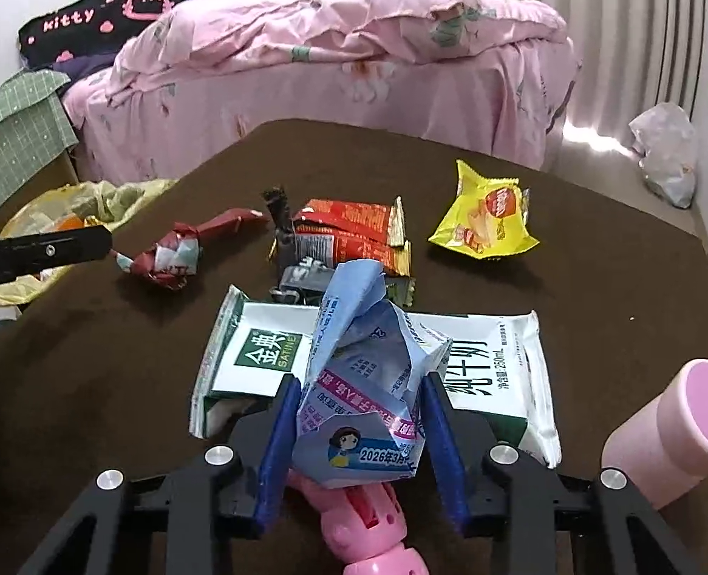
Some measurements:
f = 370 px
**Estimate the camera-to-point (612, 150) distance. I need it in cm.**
Around 159.6 centimeters

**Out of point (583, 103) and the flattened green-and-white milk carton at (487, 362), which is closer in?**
The flattened green-and-white milk carton at (487, 362)

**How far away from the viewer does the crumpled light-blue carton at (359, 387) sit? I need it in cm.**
Around 10.6 centimeters

